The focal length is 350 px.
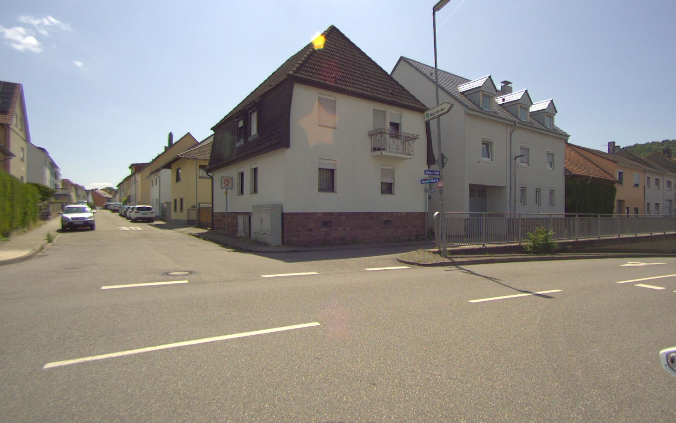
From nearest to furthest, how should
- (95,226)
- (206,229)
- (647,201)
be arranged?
1. (206,229)
2. (95,226)
3. (647,201)

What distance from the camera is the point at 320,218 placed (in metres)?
15.7

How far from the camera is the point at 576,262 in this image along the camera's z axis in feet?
40.7

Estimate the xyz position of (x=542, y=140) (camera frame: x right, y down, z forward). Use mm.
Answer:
(15985, -5586, 27447)

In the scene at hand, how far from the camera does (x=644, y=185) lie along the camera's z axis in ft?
138

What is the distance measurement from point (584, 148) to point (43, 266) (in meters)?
45.4

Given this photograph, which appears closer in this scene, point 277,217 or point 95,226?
point 277,217

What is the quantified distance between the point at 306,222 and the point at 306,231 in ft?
1.10

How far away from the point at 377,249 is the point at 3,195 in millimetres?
16712

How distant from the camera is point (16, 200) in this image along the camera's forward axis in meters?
18.3

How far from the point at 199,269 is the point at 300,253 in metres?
4.04

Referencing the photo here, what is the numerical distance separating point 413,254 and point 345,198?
6.01 metres

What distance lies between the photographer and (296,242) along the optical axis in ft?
49.0

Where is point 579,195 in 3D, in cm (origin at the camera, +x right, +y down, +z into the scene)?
(2117, -154, 3071)

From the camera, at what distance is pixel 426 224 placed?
23605 mm

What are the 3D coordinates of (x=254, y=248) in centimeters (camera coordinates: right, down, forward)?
(-335, 128, 1340)

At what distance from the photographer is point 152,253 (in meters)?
11.2

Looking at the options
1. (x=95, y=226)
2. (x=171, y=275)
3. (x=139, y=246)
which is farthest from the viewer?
(x=95, y=226)

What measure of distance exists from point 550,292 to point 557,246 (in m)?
11.4

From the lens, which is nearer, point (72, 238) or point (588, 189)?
point (72, 238)

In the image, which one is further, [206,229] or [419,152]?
[206,229]

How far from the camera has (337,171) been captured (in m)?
16.2

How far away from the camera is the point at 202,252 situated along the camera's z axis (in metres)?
11.8
